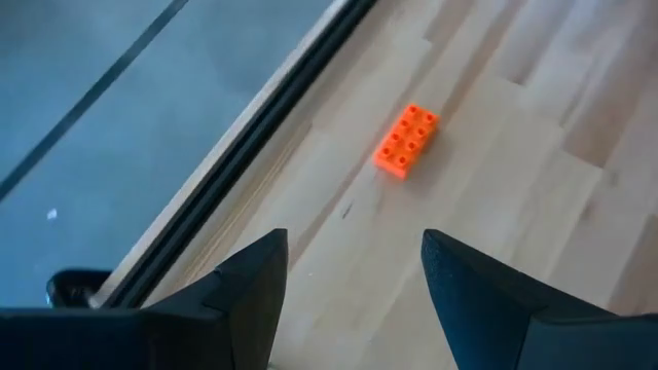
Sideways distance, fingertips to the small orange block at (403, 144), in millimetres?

Right by 53mm.

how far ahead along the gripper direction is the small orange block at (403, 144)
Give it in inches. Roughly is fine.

8in.

